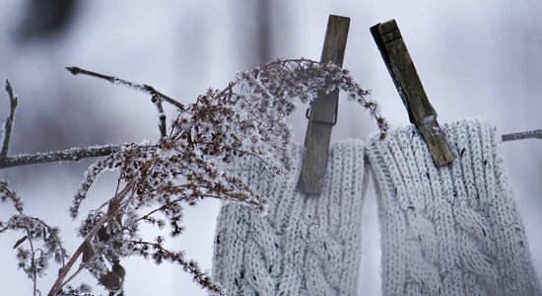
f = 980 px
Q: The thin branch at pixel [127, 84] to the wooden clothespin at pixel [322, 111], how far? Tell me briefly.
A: 9.2 cm or so.
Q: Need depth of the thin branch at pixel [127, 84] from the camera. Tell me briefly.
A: I'd say 36.0 cm.
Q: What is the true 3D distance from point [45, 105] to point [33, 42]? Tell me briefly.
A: 3.4 cm
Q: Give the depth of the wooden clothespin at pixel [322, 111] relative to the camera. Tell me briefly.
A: Roughly 41.4 cm.
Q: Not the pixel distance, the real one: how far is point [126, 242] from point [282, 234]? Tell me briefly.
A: Around 9.5 cm.
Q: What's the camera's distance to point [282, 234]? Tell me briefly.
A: 42.0 cm or so.
